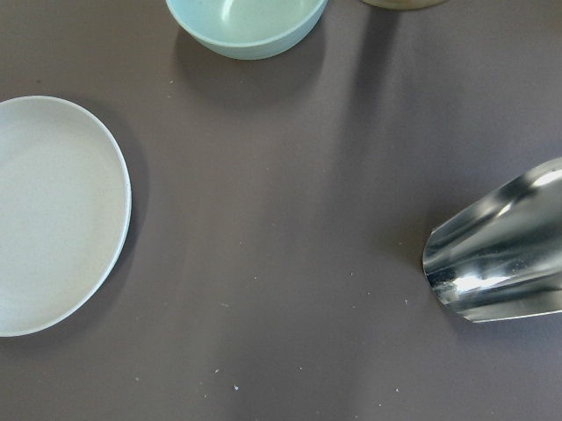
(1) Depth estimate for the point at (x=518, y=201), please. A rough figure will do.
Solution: 28 centimetres
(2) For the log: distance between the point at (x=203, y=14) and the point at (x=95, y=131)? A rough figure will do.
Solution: 13 centimetres
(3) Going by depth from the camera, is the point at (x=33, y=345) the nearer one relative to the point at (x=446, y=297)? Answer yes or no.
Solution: No
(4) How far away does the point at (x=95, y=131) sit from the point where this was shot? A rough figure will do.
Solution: 35 centimetres
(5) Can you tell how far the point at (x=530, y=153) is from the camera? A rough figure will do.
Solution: 30 centimetres
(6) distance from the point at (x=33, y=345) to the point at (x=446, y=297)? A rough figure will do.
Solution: 33 centimetres
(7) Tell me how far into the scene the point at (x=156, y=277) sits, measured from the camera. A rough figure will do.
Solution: 33 centimetres
